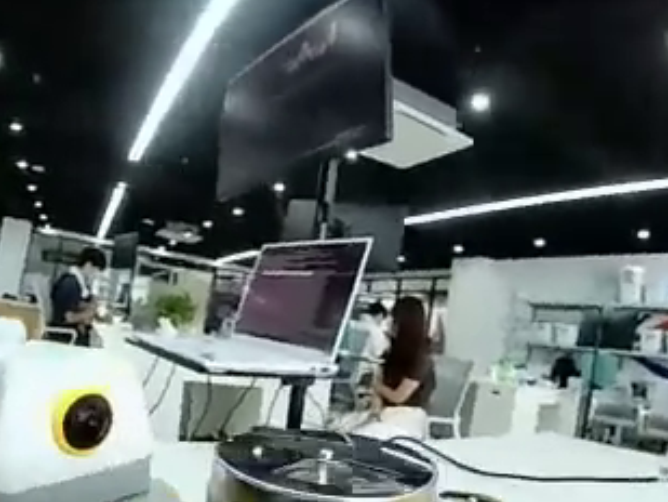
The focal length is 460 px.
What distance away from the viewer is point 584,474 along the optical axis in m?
0.634

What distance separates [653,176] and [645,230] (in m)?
1.672

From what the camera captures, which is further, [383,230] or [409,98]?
[409,98]

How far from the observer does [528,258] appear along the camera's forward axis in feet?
17.743

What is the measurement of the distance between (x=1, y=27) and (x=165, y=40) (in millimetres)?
1529

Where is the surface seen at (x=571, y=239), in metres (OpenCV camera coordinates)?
(2.949, -0.235, 5.151)

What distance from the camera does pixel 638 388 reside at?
3.897 m

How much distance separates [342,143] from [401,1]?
7.736 feet

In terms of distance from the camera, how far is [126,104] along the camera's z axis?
4006 millimetres

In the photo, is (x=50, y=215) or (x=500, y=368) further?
(x=50, y=215)

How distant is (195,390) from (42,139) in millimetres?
4577

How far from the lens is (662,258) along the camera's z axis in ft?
14.446

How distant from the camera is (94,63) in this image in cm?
336.5

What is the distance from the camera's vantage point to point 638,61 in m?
2.404

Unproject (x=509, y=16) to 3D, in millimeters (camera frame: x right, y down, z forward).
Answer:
(1111, -1536, 2500)

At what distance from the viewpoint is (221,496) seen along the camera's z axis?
9.2 centimetres

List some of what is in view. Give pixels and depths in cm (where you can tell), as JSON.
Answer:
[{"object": "open laptop", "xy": [286, 304], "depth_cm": 90.6}, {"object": "black cable", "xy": [558, 477]}]

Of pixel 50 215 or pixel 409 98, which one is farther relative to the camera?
pixel 50 215
